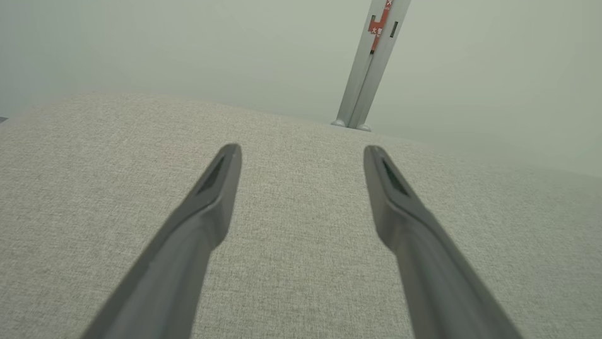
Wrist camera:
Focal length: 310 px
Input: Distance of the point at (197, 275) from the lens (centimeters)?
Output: 7.2 centimetres or so.
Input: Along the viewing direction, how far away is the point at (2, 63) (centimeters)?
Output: 68.3 centimetres, roughly.
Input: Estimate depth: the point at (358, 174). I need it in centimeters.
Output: Roughly 35.7 centimetres from the viewpoint.
